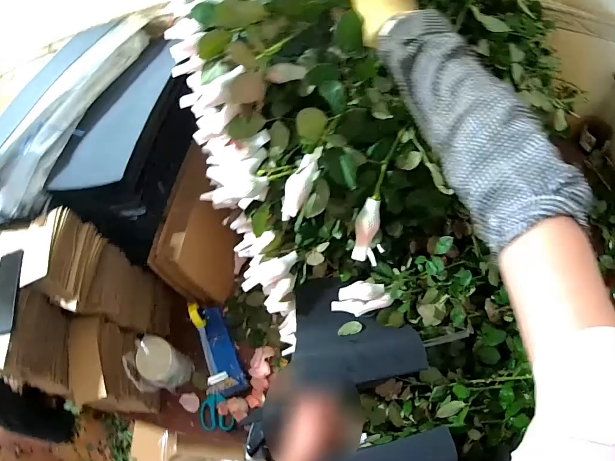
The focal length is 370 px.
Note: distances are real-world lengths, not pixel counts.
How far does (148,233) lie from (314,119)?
0.449m

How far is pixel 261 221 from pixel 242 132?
17.9 cm

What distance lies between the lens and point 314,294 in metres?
0.689

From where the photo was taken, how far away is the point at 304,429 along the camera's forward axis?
22.65 inches

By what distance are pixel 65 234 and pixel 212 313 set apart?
0.375 m

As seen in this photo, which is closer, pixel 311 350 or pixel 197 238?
pixel 311 350

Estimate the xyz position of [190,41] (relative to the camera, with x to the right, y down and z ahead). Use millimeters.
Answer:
(-192, -292, 495)

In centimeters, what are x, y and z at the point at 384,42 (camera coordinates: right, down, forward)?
(8.2, -21.1, 36.3)

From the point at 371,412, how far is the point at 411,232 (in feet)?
1.175

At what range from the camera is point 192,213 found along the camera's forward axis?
731mm

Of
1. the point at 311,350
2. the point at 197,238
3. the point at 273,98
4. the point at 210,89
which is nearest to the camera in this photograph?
the point at 210,89

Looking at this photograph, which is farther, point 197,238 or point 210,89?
point 197,238

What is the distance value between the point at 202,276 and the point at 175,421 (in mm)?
345

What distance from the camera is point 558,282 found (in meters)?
0.207

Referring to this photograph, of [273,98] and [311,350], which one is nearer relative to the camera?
[273,98]

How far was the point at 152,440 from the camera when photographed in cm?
123.8

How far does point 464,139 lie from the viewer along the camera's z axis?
30.2 cm

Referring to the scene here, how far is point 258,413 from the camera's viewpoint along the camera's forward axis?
0.665 metres

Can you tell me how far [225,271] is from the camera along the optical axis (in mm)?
822

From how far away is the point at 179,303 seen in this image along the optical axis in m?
0.904

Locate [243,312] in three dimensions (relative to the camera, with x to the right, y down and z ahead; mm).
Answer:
(-152, 192, 832)

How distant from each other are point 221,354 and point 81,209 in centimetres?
41.5

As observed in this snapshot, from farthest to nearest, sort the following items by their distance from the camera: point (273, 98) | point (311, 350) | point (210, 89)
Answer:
point (311, 350) → point (273, 98) → point (210, 89)
